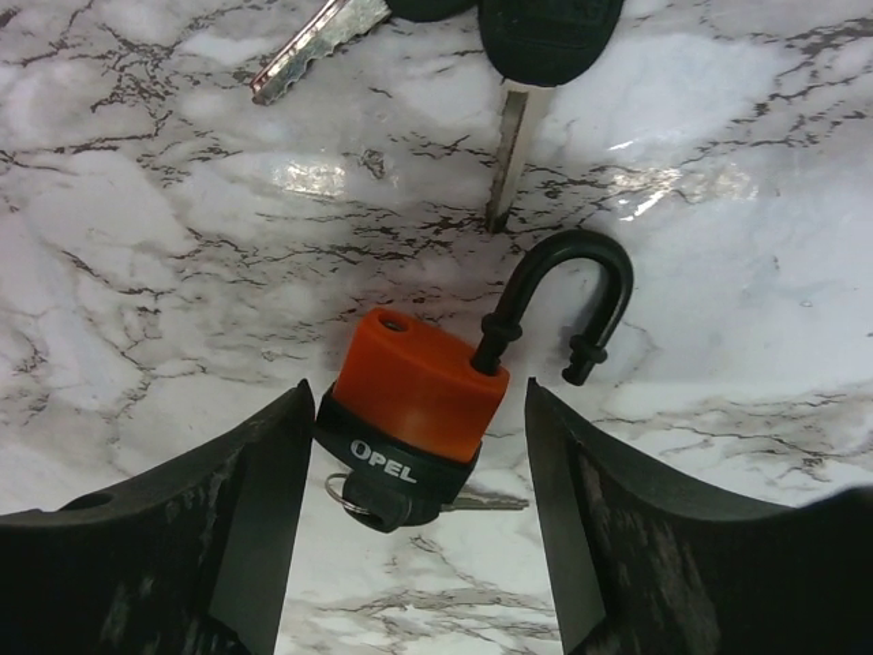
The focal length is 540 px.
Operator: From the camera's view, which side of the key at column 540, row 44 should you push, left or right, to slide it toward the padlock at column 407, row 410?
Robot: right
Operator: If objects in the photo were listed from top to bottom, which of the key at column 540, row 44 or the padlock at column 407, row 410 would come later?
Robot: the padlock
Operator: Using column numbers that increase to the right, is the column of the padlock at column 407, row 410 the bigger number compared with the key at column 540, row 44?
Robot: no
